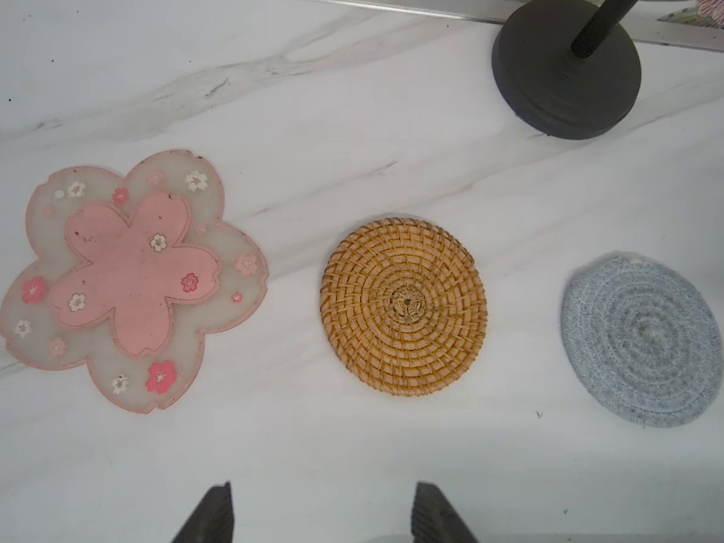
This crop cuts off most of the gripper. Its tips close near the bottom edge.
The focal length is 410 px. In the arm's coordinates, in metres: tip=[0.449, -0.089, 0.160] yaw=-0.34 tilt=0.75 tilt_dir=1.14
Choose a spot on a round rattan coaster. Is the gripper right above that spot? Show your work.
Round rattan coaster: pixel (405, 312)
Spot straight below the gripper: (297, 449)
Error right in the image ≈ 0.067 m
Error up in the image ≈ 0.076 m
Image right, in the arm's axes = (cos(yaw), sin(yaw)) = (cos(-0.34), sin(-0.34)) = (0.943, -0.333)
Image up, in the arm's axes = (-sin(yaw), cos(yaw)) = (0.333, 0.943)
Move = error right × image right + error up × image up = 0.067 × (0.943, -0.333) + 0.076 × (0.333, 0.943) = (0.088, 0.049) m
New position = tip + move = (0.449, -0.089) + (0.088, 0.049) = (0.537, -0.040) m
Distance to move = √(0.088² + 0.049²) = 0.101 m
Lined up (within 0.02 m)? 0.101 ≥ 0.02, so no
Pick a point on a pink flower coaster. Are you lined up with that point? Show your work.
Pink flower coaster: pixel (146, 276)
Spot straight below the gripper: (297, 449)
Error right in the image ≈ -0.094 m
Error up in the image ≈ 0.094 m
Image right, in the arm's axes = (cos(yaw), sin(yaw)) = (cos(-0.34), sin(-0.34)) = (0.943, -0.333)
Image up, in the arm's axes = (-sin(yaw), cos(yaw)) = (0.333, 0.943)
Move = error right × image right + error up × image up = -0.094 × (0.943, -0.333) + 0.094 × (0.333, 0.943) = (-0.057, 0.120) m
New position = tip + move = (0.449, -0.089) + (-0.057, 0.120) = (0.392, 0.031) m
Distance to move = √((-0.057)² + 0.120²) = 0.133 m
Lined up (within 0.02 m)? 0.133 ≥ 0.02, so no
